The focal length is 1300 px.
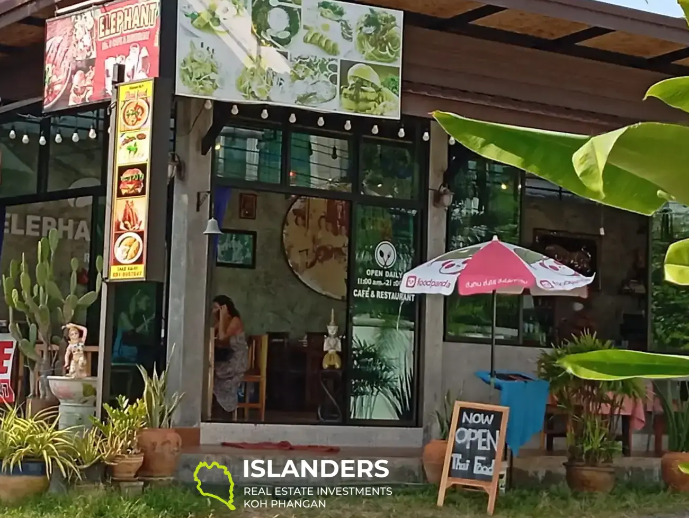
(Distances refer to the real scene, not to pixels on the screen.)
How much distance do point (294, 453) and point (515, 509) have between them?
2.07 metres

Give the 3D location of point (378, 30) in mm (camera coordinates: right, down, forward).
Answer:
(303, -2038, 11539)

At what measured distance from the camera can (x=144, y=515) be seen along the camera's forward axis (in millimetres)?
9805

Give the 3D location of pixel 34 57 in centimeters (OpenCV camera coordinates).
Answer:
(-332, -216, 1371)

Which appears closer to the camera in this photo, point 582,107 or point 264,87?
point 264,87

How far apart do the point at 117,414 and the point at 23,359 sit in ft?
5.92

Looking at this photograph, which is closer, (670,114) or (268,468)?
(268,468)

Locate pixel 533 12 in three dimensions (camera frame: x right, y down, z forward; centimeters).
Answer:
(180, -235, 1236)

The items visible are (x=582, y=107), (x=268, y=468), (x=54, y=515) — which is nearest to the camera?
(x=54, y=515)

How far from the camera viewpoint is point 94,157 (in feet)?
43.7

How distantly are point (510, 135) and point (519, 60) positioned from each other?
12279mm

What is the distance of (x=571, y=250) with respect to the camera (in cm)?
1662

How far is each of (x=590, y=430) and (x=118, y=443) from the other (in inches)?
187

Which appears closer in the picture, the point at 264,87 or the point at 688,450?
the point at 264,87

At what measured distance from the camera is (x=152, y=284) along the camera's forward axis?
12292mm

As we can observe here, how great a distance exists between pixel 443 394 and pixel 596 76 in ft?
12.6

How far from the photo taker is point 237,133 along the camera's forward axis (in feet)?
40.9

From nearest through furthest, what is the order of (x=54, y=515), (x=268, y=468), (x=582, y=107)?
1. (x=54, y=515)
2. (x=268, y=468)
3. (x=582, y=107)

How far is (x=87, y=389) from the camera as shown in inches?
430

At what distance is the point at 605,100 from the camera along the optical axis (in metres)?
14.0

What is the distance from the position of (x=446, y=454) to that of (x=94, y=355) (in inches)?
131

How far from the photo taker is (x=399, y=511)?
1085cm

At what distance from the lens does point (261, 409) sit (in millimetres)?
13898
